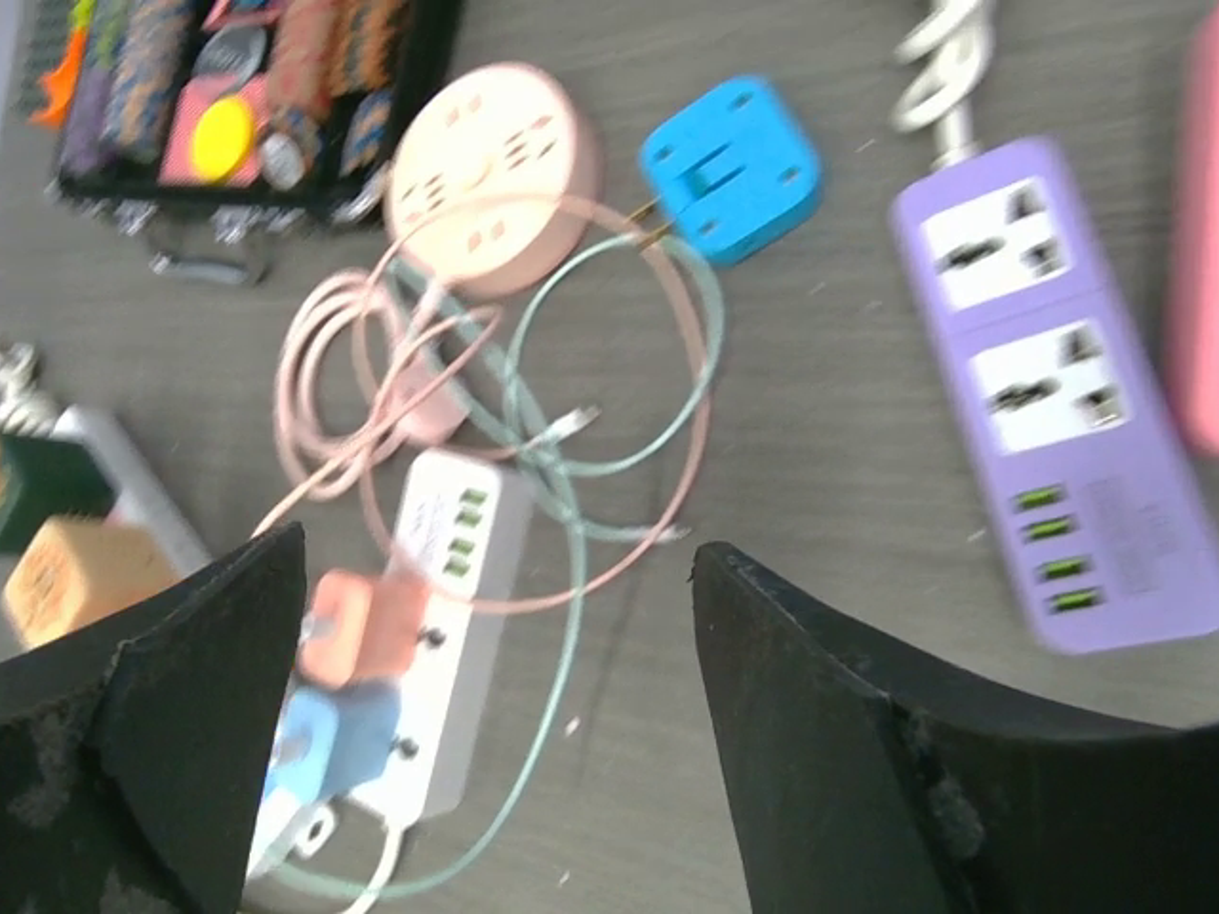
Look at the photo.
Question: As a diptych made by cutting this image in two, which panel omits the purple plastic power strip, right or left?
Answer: left

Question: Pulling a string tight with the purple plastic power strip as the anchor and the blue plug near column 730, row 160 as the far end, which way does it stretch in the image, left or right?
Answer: left

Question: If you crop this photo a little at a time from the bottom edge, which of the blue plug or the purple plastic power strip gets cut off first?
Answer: the purple plastic power strip

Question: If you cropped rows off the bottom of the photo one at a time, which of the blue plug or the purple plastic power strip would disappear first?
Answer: the purple plastic power strip

